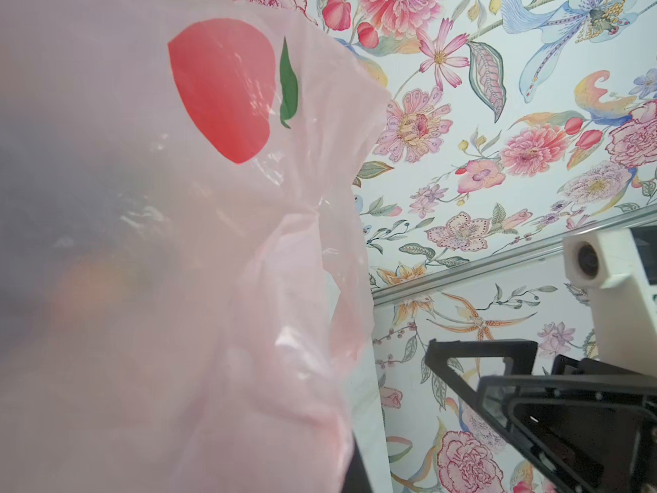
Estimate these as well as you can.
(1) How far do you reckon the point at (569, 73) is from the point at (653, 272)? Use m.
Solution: 0.494 meters
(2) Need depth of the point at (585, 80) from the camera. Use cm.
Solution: 54.7 centimeters
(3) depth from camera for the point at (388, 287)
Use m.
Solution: 1.025 meters
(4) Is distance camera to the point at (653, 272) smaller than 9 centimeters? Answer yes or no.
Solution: no
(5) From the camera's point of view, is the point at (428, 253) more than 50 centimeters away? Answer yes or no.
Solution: yes
